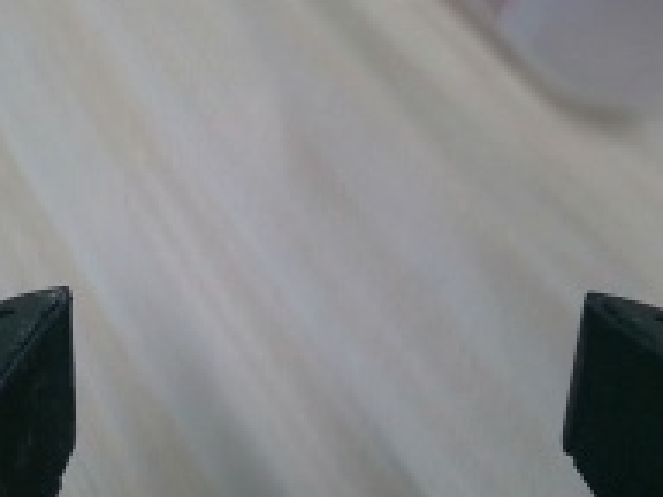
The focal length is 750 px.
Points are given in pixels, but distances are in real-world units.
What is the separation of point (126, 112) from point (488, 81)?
0.278ft

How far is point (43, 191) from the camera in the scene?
15.7cm

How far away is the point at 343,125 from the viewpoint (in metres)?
0.173

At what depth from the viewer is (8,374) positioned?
0.072 meters

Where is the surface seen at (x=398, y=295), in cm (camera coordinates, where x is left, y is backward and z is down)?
(-1.3, -15.4, 1.0)

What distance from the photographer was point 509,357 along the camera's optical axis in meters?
0.150

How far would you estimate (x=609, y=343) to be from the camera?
0.306ft

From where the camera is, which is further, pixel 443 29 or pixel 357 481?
pixel 443 29

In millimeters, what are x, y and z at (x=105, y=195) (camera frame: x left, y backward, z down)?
(49, -159, -12)

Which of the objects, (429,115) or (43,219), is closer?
(43,219)

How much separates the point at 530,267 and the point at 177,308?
2.86 inches

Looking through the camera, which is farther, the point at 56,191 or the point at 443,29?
the point at 443,29

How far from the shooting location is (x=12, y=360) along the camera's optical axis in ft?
0.246

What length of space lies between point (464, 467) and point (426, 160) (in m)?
0.067

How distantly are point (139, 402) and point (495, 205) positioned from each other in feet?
0.280

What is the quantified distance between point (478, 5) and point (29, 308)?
0.139 meters

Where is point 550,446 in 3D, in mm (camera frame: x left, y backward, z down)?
(-40, -142, 37)

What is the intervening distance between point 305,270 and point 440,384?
0.035 meters

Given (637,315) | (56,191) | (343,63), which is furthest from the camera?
(343,63)

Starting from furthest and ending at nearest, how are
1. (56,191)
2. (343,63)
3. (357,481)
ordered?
(343,63) → (56,191) → (357,481)

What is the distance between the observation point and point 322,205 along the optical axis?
0.533ft

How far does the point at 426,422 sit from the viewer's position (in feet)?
0.466

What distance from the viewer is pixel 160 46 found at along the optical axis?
179 millimetres
